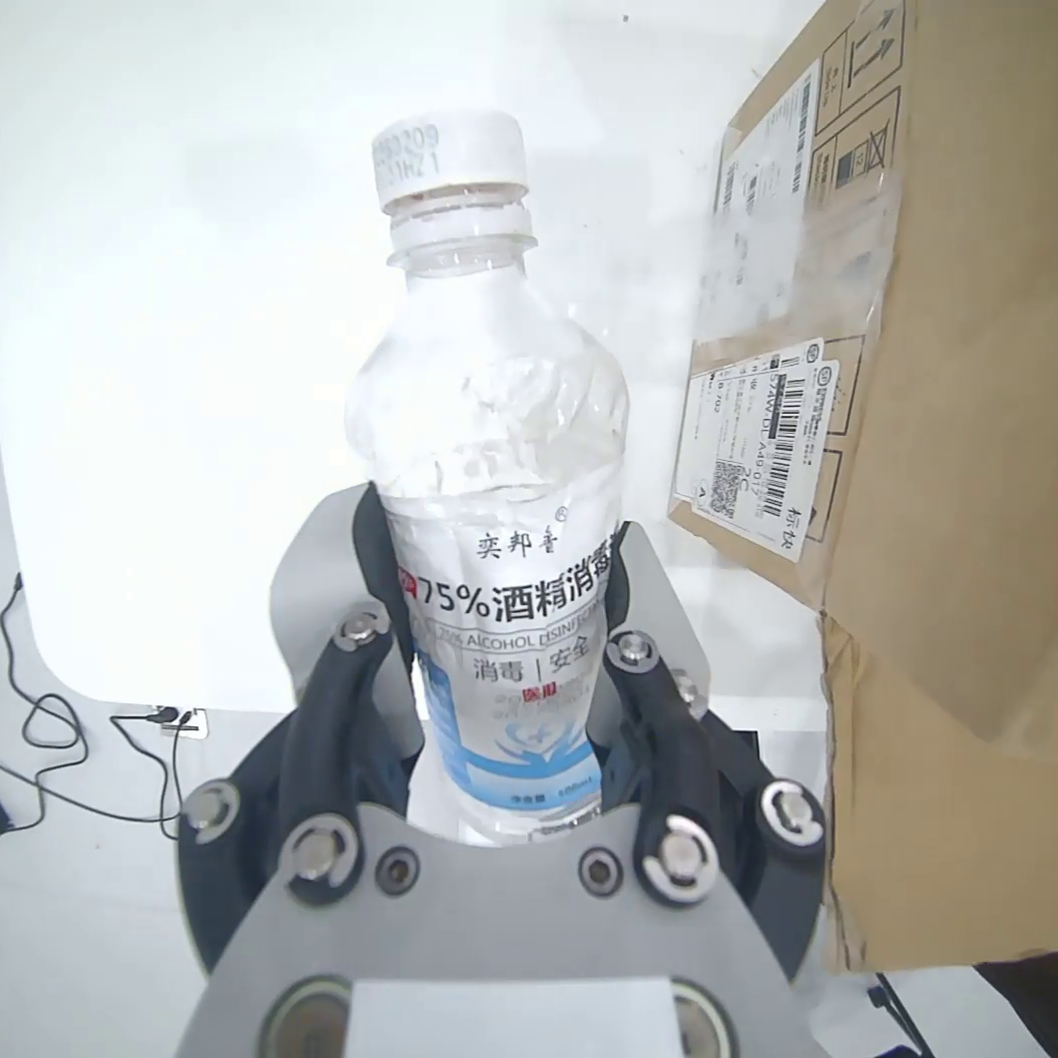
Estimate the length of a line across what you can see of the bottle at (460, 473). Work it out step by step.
Physical size ~ 5.6 cm
Opposite edges: (368, 467), (620, 485)
Size in the image = sqrt((620 - 368)**2 + (485 - 467)**2) = 253 px
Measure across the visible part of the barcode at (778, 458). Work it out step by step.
Physical size ~ 5.4 cm
Opposite edges: (769, 515), (792, 380)
Size in the image = sqrt((792 - 769)**2 + (515 - 380)**2) = 137 px
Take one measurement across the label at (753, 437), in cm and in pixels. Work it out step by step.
Physical size ~ 7.9 cm
Opposite edges: (735, 531), (770, 352)
Size in the image = sqrt((770 - 735)**2 + (531 - 352)**2) = 182 px
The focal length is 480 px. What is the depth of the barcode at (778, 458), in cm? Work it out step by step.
Distance from the camera = focal length * physical size / size in the image = 480 * 5.4 / 137 = 18.9 cm
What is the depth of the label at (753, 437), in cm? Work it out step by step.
Distance from the camera = focal length * physical size / size in the image = 480 * 7.9 / 182 = 20.8 cm
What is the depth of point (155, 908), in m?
1.106
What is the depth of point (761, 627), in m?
0.349
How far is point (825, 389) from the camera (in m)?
0.162
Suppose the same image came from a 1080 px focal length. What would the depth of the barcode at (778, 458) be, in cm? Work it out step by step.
Distance from the camera = focal length * physical size / size in the image = 1080 * 5.4 / 137 = 42.6 cm
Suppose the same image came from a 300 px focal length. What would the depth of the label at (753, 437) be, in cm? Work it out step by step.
Distance from the camera = focal length * physical size / size in the image = 300 * 7.9 / 182 = 13.0 cm
